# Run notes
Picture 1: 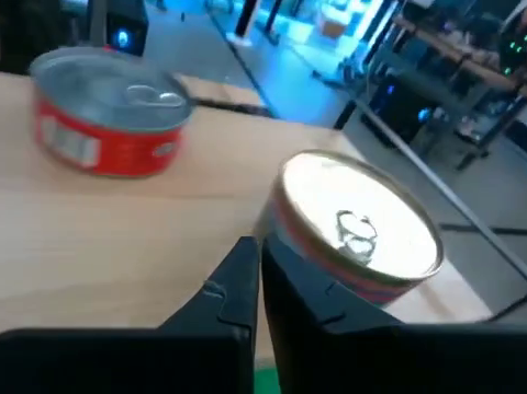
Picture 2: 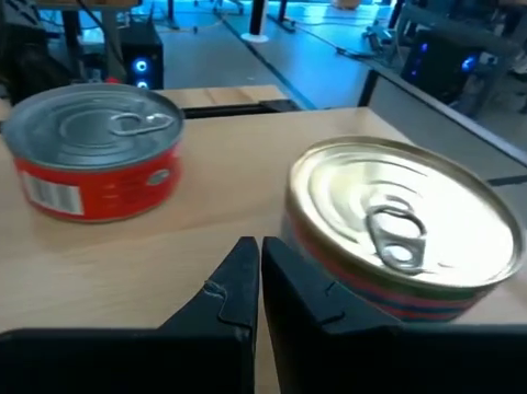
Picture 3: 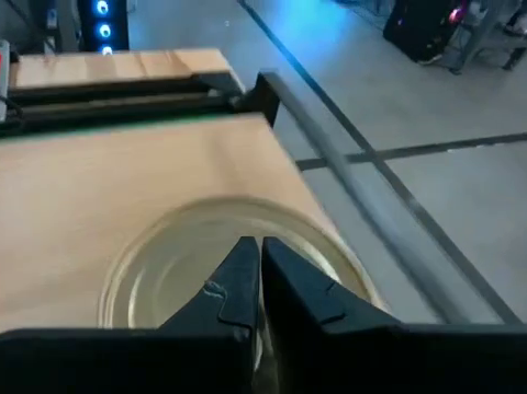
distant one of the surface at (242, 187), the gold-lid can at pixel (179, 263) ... The surface at (242, 187)
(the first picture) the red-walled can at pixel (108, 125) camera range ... 0.16 m
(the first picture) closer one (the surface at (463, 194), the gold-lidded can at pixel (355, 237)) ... The gold-lidded can at pixel (355, 237)
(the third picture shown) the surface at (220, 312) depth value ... 0.06 m
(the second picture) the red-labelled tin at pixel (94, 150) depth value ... 0.15 m
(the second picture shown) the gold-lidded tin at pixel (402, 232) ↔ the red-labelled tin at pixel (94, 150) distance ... 0.13 m
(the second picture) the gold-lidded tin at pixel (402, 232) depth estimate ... 0.14 m
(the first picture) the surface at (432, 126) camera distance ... 3.21 m
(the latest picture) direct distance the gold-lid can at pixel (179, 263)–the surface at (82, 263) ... 0.04 m
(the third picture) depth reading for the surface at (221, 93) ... 0.49 m
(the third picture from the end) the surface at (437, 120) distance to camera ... 3.17 m
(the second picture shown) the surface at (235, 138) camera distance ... 0.24 m
